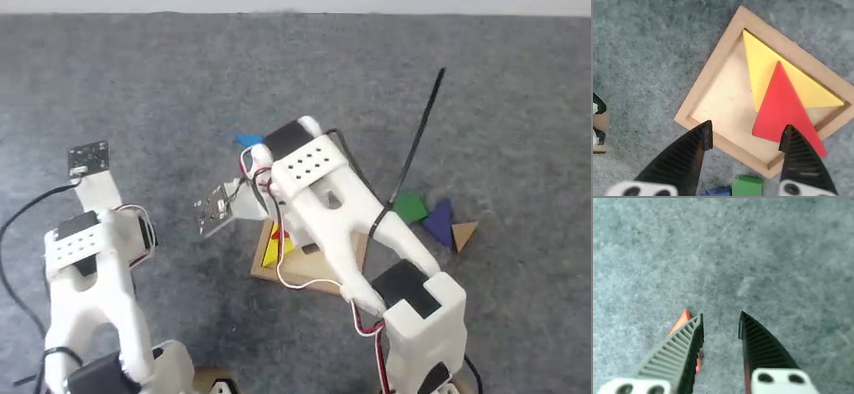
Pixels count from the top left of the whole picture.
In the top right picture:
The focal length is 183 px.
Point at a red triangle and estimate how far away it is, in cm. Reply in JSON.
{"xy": [782, 110], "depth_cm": 15.0}
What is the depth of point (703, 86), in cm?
16.3
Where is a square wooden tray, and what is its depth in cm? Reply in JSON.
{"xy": [712, 67], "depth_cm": 15.1}
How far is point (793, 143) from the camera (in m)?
0.103
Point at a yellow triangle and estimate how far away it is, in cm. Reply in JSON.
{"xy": [762, 69], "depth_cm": 14.3}
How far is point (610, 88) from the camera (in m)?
0.192
